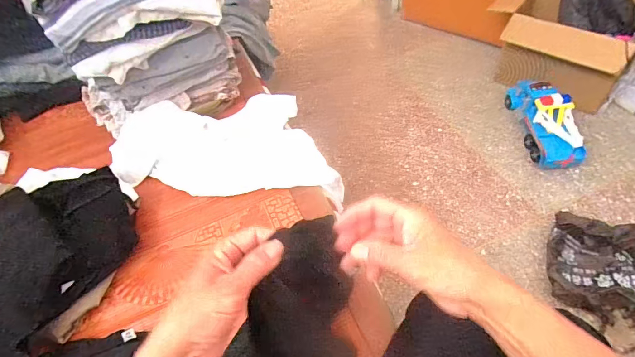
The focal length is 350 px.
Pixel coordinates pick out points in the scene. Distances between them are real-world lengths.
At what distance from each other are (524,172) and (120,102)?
1.121 metres

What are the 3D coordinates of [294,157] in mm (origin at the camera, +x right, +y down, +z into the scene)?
(-48, -42, 713)

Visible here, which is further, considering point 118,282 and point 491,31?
point 491,31

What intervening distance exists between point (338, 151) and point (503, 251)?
603mm

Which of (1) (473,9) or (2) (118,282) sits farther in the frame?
(1) (473,9)

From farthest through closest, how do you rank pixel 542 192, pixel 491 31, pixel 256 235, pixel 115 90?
pixel 491 31, pixel 542 192, pixel 115 90, pixel 256 235

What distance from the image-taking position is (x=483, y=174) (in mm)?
1117

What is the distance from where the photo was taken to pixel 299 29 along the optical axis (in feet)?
5.502

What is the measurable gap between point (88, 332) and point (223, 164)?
0.359m

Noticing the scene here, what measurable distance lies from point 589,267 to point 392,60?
98.3cm

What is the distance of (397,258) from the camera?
29.2 centimetres

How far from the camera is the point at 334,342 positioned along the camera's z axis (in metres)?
0.500

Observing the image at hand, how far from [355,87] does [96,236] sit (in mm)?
1084

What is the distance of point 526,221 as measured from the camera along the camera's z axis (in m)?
1.001

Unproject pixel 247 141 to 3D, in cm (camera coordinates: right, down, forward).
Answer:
(-14.7, -7.8, 72.9)

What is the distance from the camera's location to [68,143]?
2.683ft

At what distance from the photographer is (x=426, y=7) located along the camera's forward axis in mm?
1462

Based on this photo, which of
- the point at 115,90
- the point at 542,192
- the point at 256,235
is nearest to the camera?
the point at 256,235

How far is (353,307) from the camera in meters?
0.527

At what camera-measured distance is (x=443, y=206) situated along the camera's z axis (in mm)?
1077

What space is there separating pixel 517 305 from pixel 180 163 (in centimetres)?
63.1

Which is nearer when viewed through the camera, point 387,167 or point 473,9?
point 387,167

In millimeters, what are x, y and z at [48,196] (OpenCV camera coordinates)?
(-468, 31, 608)
